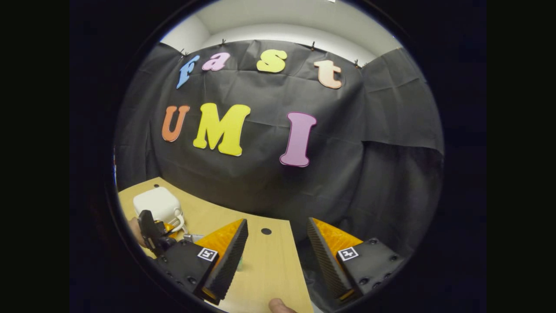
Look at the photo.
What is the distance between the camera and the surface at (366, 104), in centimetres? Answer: About 72.0 cm.
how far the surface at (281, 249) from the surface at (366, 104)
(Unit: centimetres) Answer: The distance is about 108.6 cm.
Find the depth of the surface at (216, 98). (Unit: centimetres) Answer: Estimated at 70.2 cm.
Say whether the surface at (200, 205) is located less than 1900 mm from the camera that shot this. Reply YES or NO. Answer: YES
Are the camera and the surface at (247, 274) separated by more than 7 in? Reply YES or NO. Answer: YES
